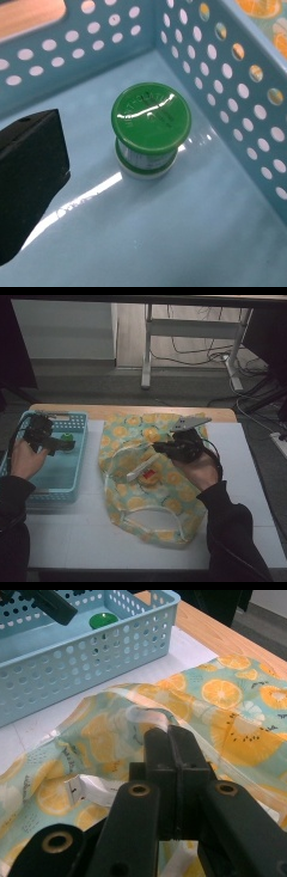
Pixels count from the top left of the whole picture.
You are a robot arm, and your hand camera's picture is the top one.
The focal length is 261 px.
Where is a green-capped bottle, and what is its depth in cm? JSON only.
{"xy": [151, 128], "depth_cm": 12.7}
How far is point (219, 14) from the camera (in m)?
0.132
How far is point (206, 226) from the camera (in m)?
0.166
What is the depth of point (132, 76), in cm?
19.8
